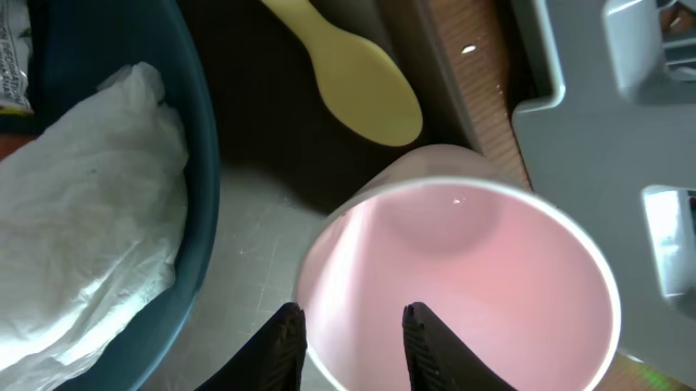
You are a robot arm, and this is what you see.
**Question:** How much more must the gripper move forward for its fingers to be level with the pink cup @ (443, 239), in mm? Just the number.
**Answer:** 51

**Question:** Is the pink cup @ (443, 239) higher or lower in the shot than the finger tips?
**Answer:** higher

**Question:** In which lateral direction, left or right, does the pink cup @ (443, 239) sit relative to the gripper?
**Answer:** right

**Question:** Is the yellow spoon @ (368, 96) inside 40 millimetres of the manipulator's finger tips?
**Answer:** no

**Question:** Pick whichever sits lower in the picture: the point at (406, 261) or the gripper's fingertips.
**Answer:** the gripper's fingertips

